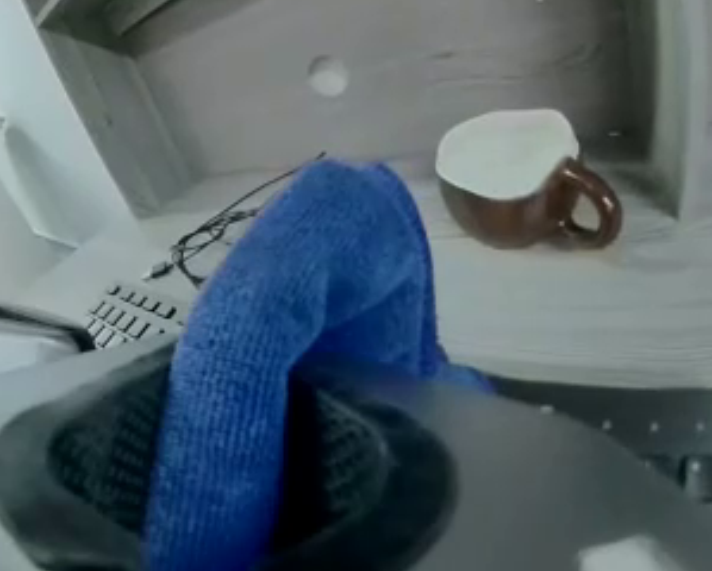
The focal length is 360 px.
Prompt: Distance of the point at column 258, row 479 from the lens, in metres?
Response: 0.088 m

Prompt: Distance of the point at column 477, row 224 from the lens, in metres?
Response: 0.257 m

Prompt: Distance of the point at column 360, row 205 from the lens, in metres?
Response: 0.106 m

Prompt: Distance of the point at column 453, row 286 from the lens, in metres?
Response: 0.256 m

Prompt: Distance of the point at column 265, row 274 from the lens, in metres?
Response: 0.088 m

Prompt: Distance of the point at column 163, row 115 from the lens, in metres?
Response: 0.477 m

